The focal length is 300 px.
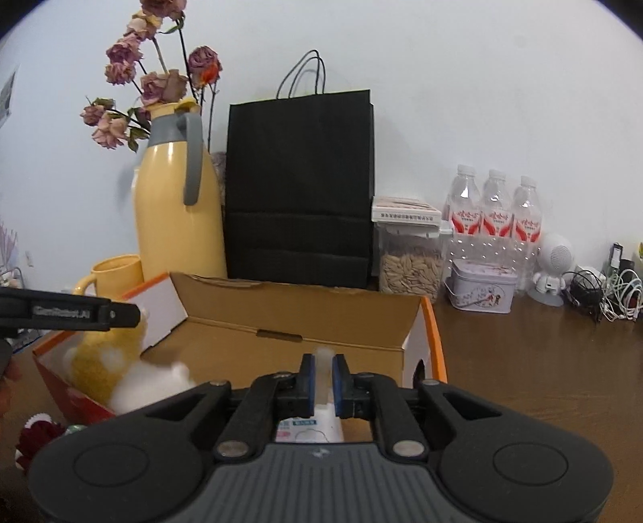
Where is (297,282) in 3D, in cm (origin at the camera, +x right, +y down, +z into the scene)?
(-4.2, -1.3, 50.1)

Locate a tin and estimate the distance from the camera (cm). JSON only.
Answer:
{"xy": [480, 289], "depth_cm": 41.1}

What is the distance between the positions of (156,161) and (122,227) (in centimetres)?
50.2

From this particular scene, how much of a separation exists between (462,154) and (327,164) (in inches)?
10.22

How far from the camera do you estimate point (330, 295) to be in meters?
0.322

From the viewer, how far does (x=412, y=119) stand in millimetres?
466

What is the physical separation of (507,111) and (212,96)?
1.967ft

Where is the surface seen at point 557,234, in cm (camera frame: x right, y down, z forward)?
(45.1, -10.7, 43.5)

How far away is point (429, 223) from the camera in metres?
0.382

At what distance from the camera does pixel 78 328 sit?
122 mm

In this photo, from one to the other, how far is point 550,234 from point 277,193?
508mm

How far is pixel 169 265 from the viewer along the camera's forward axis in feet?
1.259

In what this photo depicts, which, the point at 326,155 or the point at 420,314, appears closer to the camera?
the point at 420,314

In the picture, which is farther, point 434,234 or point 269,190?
point 269,190

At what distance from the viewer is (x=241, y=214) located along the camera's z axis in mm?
493

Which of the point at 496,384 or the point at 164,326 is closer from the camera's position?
the point at 496,384

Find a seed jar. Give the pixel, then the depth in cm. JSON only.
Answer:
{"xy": [410, 269], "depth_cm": 43.5}

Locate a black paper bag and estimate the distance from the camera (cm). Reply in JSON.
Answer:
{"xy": [299, 189], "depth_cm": 45.5}

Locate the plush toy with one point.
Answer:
[105,362]

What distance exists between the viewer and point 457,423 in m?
0.062

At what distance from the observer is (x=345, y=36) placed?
0.423 metres

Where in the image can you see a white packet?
[310,431]
